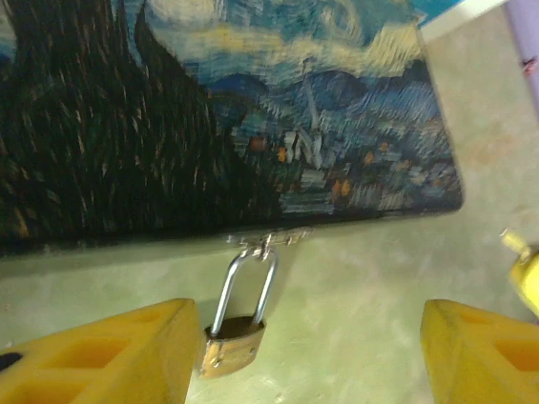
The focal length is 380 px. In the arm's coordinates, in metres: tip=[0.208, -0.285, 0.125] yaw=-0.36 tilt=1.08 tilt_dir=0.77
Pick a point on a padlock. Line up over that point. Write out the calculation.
Padlock: at (232, 348)
Going straight down, the gripper lands at: (252, 302)
Error right in the picture ≈ 0.028 m (as if seen from straight overhead; perspective puts the point's pixel left of the landing spot)
Error up in the picture ≈ -0.014 m
Picture right, in the arm's axes = (cos(yaw), sin(yaw)) = (cos(-0.36), sin(-0.36)) = (0.936, -0.352)
Picture up, in the arm's axes = (-sin(yaw), cos(yaw)) = (0.352, 0.936)
Move = error right · picture right + error up · picture up = 0.028 · (0.936, -0.352) + (-0.014) · (0.352, 0.936) = (0.021, -0.023) m
Goal = tip + move = (0.208, -0.285) + (0.021, -0.023) = (0.229, -0.308) m
Distance to move = √(0.021² + (-0.023)²) = 0.031 m
Lined up already (within 0.02 m)? 0.031 ≥ 0.02, so no
